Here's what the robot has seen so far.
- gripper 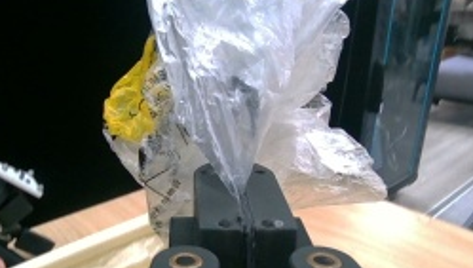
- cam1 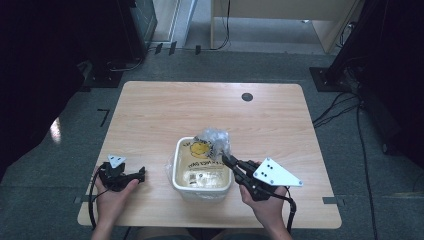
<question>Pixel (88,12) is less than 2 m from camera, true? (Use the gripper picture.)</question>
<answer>Yep</answer>
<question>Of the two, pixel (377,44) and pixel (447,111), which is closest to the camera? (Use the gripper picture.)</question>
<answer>Pixel (377,44), I think.</answer>
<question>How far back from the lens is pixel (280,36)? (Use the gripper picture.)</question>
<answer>Looks like 0.10 m.</answer>
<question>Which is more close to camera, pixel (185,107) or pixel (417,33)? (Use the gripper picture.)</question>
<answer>Pixel (185,107), I think.</answer>
